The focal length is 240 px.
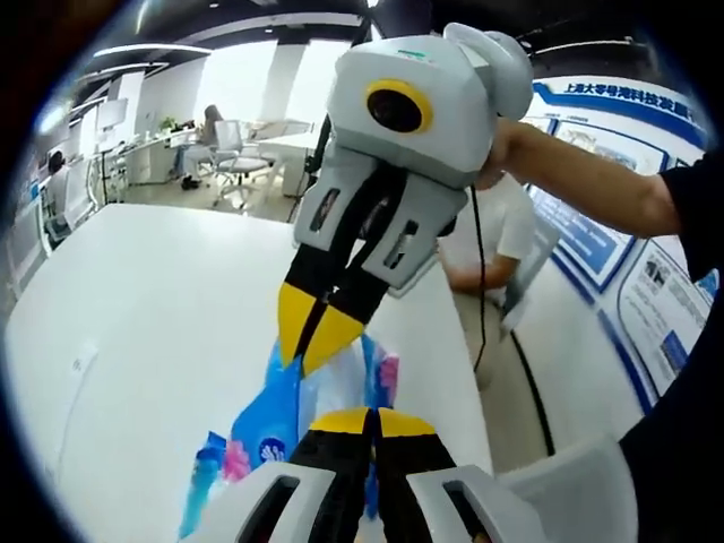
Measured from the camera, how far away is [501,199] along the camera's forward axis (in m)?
0.679

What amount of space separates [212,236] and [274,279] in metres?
0.204

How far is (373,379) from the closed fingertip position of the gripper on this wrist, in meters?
0.007

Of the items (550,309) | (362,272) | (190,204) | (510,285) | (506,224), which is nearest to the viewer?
(362,272)

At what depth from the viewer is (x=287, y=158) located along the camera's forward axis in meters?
1.599

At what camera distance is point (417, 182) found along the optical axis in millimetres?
111

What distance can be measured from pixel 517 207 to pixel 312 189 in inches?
30.23

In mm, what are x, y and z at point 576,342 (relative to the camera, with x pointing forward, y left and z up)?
(1061, -1234, -272)

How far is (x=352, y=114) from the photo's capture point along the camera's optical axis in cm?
8.0

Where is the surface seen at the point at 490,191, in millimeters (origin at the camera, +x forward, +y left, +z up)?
(711, -406, 371)

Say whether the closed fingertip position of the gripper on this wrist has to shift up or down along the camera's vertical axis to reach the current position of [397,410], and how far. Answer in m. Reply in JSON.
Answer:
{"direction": "down", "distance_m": 0.086}

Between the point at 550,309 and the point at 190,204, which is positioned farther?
the point at 190,204

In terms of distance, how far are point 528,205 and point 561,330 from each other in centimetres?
103.0

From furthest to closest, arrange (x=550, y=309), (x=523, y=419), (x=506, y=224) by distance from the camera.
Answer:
(x=550, y=309) → (x=523, y=419) → (x=506, y=224)

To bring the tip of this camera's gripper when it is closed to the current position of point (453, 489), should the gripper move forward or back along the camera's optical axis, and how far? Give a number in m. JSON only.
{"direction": "back", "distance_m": 0.076}

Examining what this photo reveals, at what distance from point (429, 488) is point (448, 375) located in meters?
0.304

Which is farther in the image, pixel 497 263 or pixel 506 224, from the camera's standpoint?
pixel 497 263

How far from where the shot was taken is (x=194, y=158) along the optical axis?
1.960m

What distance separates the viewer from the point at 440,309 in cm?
43.9

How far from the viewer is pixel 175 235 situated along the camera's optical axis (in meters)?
0.376

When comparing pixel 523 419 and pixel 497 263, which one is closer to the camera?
pixel 497 263

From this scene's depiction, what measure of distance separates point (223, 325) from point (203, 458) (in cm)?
19.0

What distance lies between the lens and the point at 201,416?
18.4 centimetres

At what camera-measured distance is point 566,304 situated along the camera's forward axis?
46.83 inches

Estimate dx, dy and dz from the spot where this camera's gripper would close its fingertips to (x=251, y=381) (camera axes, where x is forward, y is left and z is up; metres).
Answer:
(0.114, 0.139, -0.047)

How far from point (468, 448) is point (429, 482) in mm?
265

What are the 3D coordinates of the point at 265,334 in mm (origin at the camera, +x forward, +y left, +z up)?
(292, 144, -48)
